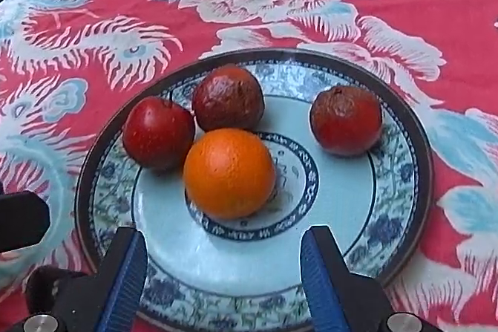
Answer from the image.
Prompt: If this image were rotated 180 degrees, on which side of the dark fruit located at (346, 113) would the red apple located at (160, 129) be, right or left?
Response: Right

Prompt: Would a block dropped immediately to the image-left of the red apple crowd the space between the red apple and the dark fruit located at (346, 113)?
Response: No

